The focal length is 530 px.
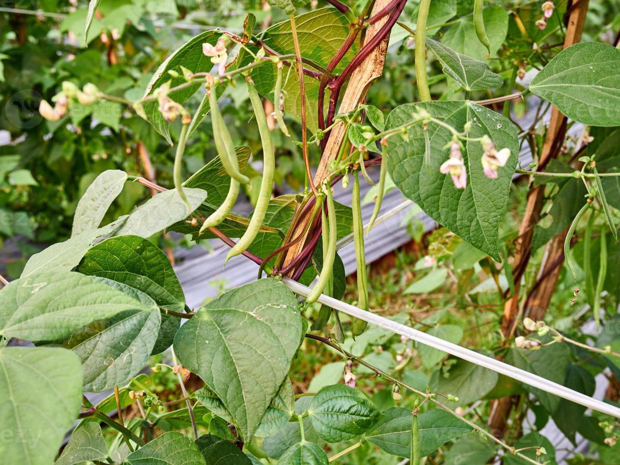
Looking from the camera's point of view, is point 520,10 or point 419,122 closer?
point 419,122

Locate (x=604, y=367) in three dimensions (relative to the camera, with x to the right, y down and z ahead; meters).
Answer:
(0.52, 0.24, 0.95)

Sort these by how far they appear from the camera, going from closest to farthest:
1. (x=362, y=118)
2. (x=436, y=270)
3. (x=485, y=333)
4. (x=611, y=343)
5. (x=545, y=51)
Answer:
(x=362, y=118), (x=545, y=51), (x=611, y=343), (x=436, y=270), (x=485, y=333)

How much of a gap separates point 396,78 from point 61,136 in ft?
5.29

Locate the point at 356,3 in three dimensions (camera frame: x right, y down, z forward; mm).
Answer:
(80, -396, 923)

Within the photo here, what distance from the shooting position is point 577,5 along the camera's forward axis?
25.1 inches

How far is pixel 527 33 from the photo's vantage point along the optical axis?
0.78m

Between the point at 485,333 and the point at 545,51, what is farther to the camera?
the point at 485,333

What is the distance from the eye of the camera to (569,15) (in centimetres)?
68

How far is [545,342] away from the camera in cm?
80

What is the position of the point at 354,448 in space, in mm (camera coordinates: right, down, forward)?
(36, 175, 434)

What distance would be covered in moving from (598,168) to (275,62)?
53 centimetres

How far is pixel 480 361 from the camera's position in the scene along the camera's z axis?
14.6 inches

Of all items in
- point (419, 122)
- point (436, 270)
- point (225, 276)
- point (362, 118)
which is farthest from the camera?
point (225, 276)

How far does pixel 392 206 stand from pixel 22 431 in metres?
2.19

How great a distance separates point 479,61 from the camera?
1.48 ft

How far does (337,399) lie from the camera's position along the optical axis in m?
0.39

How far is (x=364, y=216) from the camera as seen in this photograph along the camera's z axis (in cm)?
228

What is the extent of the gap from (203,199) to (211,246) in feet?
6.13

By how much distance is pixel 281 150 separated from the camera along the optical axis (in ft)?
7.26

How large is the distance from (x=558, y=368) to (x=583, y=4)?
1.59ft

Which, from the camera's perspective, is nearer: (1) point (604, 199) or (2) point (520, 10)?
(1) point (604, 199)

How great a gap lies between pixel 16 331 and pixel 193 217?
139mm
